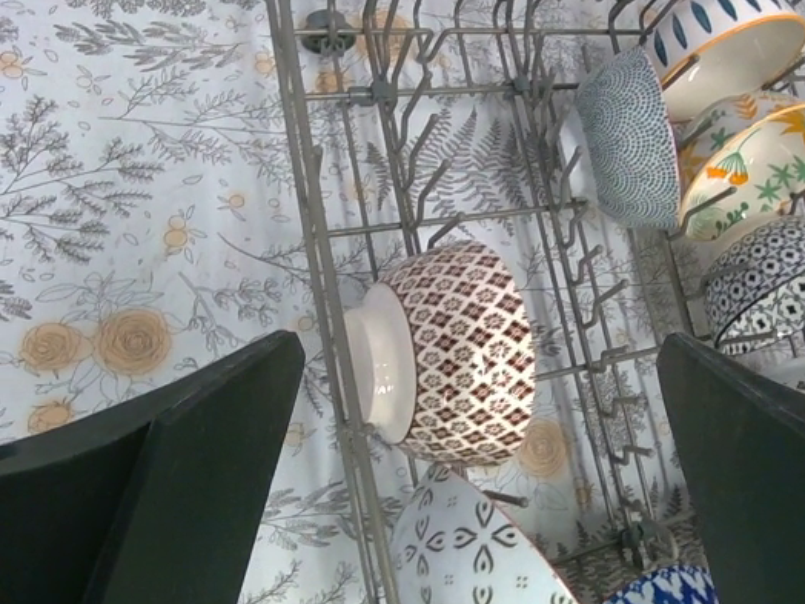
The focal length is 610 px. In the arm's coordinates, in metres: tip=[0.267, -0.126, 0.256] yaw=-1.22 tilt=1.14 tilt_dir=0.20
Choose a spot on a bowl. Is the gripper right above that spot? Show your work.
Bowl: pixel (791, 269)
Where the gripper would land: (393, 376)
Gap right in the picture ≈ 0.223 m
Gap up in the picture ≈ 0.064 m
Picture right, in the arm's axes = (cos(yaw), sin(yaw)) = (cos(-1.22), sin(-1.22)) = (0.344, -0.939)
Picture up, in the arm's axes = (-sin(yaw), cos(yaw)) = (0.939, 0.344)
Move = gap right × picture right + gap up × picture up = 0.223 × (0.344, -0.939) + 0.064 × (0.939, 0.344) = (0.137, -0.187) m
New position = tip + move = (0.267, -0.126) + (0.137, -0.187) = (0.404, -0.313) m
Distance to move = √(0.137² + (-0.187)²) = 0.232 m
Lined up (within 0.02 m)? 0.232 ≥ 0.02, so no
